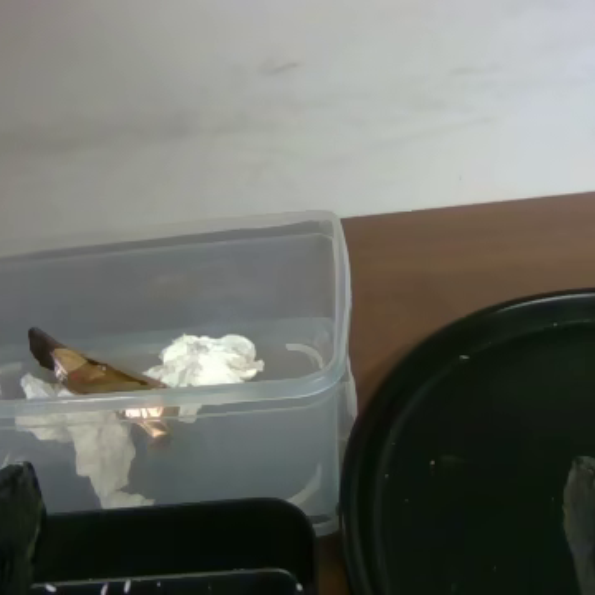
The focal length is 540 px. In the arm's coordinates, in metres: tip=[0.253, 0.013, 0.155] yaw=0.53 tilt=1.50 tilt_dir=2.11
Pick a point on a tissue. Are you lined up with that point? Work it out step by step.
Tissue: pixel (204, 359)
Going straight down, the gripper lands: below the picture
Error right in the picture ~ -0.087 m
Error up in the picture ~ 0.225 m
Picture right, in the arm's axes = (cos(yaw), sin(yaw)) = (cos(0.53), sin(0.53)) = (0.863, 0.506)
Picture up, in the arm's axes = (-sin(yaw), cos(yaw)) = (-0.506, 0.863)
Move = error right * picture right + error up * picture up = -0.087 * (0.863, 0.506) + 0.225 * (-0.506, 0.863) = (-0.189, 0.150) m
New position = tip + move = (0.253, 0.013) + (-0.189, 0.150) = (0.064, 0.163) m
Length of the move = sqrt((-0.189)**2 + 0.150**2) = 0.241 m
Lined up (within 0.02 m)? 0.241 >= 0.02, so no
